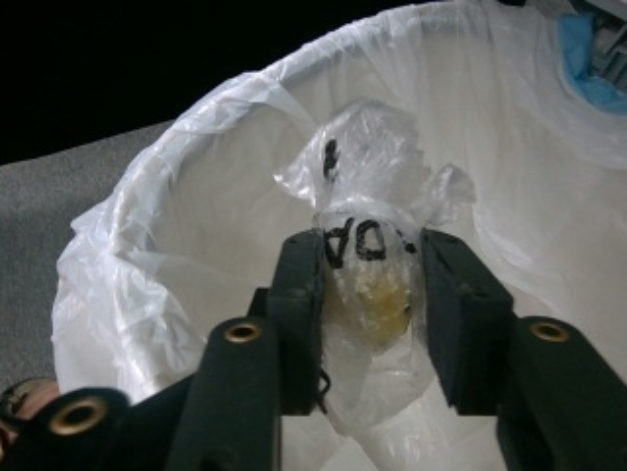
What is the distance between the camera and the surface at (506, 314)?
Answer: Roughly 0.072 metres.
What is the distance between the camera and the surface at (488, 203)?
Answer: Roughly 0.249 metres.
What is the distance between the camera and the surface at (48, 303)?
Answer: Roughly 1.104 metres.
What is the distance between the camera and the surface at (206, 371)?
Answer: Roughly 0.063 metres.
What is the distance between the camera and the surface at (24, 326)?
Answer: Roughly 1.078 metres.
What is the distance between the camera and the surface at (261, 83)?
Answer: Roughly 0.173 metres.
